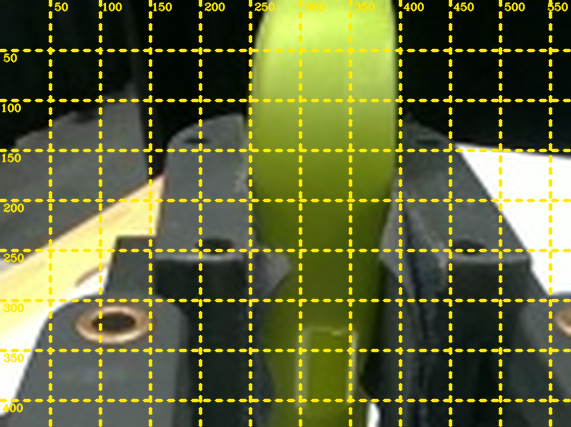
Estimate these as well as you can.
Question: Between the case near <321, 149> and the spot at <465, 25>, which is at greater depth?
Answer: The spot at <465, 25> is the farther one.

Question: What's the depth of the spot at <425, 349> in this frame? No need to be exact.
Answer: The spot at <425, 349> sits about 9 cm away.

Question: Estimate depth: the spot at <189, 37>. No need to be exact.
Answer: It's roughly 162 cm from the lens.

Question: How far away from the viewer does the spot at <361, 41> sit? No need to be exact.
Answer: Approximately 10 cm.

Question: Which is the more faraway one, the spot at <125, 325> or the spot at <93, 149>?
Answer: The farther one is the spot at <93, 149>.

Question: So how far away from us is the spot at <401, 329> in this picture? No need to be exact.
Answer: 9 cm from the camera.

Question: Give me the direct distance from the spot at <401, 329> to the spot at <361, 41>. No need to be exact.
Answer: Around 3 cm.

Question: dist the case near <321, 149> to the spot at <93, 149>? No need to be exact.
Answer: Roughly 247 cm.

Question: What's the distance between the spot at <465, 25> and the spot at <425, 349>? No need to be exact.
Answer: Around 126 cm.

